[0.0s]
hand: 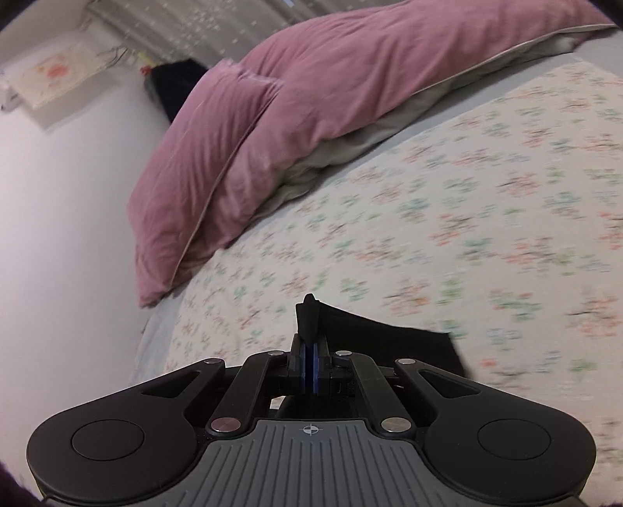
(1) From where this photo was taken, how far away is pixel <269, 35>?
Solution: about 1442 millimetres
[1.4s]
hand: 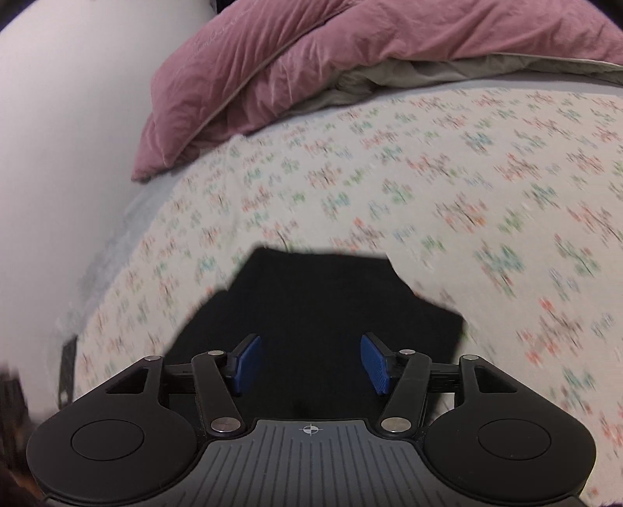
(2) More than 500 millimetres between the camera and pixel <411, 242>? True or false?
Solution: false
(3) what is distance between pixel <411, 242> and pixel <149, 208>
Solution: about 667 millimetres
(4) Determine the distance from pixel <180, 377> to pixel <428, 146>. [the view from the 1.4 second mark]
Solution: about 379 millimetres
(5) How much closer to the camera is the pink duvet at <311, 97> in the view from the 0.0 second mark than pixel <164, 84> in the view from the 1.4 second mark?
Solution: 84 millimetres
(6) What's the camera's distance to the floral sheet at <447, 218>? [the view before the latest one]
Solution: about 333 millimetres
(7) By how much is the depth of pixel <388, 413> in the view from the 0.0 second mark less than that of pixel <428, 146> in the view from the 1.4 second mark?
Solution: 279 millimetres
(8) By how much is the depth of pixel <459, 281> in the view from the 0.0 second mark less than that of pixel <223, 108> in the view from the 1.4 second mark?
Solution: 336 millimetres
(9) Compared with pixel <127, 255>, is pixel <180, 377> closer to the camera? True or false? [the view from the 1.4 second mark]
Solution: true
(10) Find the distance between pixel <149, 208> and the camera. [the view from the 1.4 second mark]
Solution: about 653 millimetres
